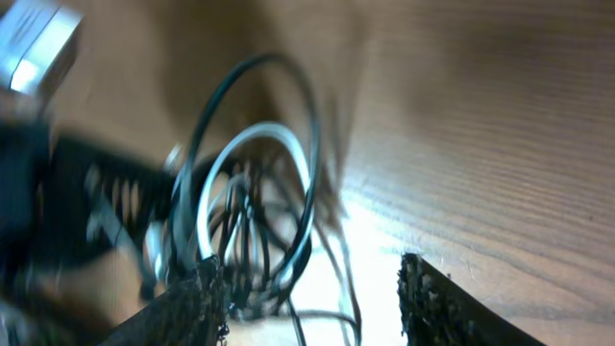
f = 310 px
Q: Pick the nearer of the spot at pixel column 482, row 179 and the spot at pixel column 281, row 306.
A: The spot at pixel column 482, row 179.
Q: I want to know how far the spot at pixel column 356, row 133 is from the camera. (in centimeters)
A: Roughly 21.5 cm.
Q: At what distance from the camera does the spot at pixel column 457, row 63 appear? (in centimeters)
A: Roughly 18.9 cm.
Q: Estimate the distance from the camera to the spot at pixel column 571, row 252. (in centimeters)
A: Roughly 18.1 cm.
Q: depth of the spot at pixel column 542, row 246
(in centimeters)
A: Roughly 18.5 cm.
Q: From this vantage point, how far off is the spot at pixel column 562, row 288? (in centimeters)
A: Roughly 18.5 cm.
